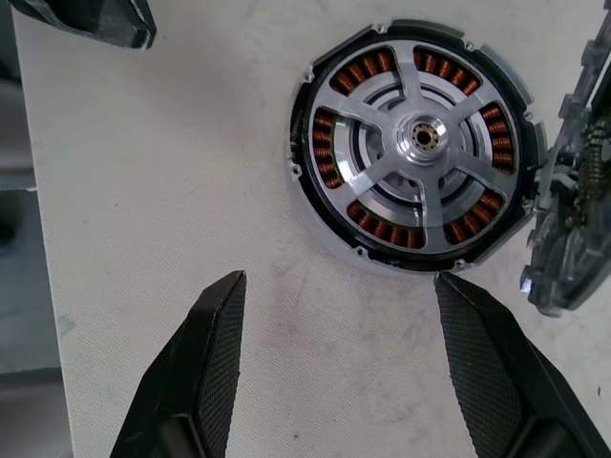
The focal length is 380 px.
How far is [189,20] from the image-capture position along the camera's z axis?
163mm

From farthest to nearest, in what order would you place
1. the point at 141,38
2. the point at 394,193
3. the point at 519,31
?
the point at 519,31 > the point at 394,193 > the point at 141,38

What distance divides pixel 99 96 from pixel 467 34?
0.541 feet

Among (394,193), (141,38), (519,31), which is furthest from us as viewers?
(519,31)

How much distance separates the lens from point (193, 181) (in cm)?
15.0

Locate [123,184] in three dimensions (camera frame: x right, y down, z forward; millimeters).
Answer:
(-70, -15, 147)

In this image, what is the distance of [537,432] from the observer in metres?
0.06

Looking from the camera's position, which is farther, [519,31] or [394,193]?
[519,31]

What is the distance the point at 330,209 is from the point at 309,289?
0.04 meters

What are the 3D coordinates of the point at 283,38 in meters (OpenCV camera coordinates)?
(-0.008, -0.081, 0.166)

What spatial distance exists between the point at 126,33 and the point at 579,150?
0.12m

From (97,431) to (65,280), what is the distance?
0.06 meters

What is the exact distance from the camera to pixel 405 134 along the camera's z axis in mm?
130

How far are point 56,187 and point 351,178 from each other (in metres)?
0.11

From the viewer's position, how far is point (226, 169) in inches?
6.02

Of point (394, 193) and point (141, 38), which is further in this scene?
point (394, 193)

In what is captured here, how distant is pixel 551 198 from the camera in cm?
10.6

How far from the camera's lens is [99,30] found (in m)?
0.09

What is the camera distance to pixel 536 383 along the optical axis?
65mm

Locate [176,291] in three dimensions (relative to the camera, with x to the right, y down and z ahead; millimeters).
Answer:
(-48, 26, 144)

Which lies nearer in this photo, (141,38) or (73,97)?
(141,38)

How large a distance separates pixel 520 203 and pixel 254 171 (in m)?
0.10

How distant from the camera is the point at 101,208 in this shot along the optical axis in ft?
0.47
